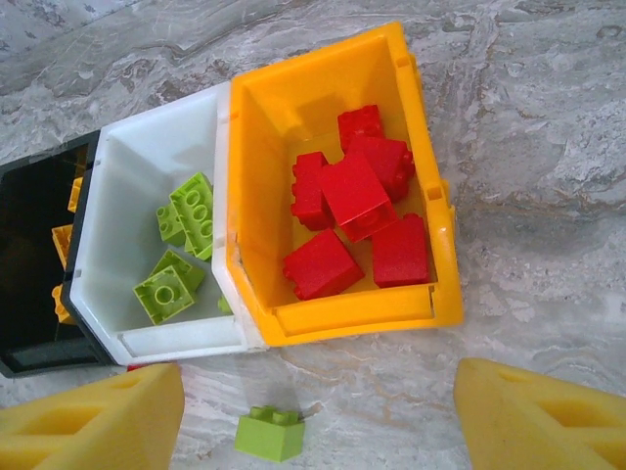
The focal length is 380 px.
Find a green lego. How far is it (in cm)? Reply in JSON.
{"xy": [270, 434], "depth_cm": 22.2}
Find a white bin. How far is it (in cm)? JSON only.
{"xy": [147, 162], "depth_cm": 33.4}
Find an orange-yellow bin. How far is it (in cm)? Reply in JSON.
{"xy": [323, 315], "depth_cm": 22.3}
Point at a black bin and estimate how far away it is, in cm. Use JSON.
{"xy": [34, 211], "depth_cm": 35.7}
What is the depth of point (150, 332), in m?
0.261
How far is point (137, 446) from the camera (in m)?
0.073
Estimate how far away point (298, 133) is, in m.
0.311
